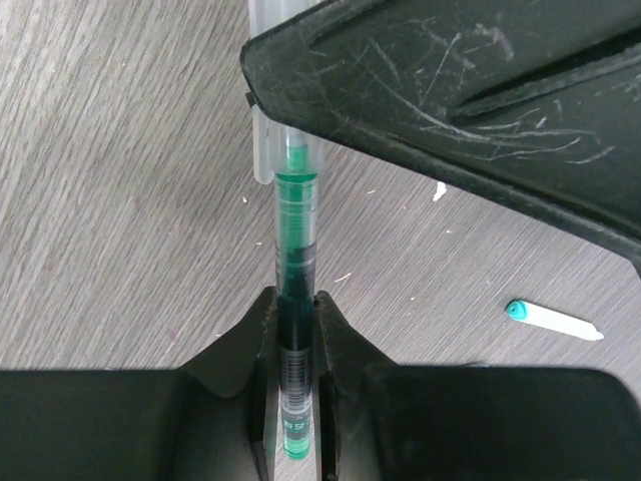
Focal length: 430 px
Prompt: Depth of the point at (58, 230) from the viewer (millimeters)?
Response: Around 164 millimeters.

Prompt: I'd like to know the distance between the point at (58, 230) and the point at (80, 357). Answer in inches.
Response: Around 3 inches, point to point.

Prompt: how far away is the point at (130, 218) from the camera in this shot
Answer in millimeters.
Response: Around 171 millimeters.

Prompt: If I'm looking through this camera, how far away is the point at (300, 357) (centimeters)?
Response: About 12 centimeters.

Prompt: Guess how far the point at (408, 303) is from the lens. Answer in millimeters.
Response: Depth: 252 millimeters.

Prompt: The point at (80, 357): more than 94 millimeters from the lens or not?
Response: yes

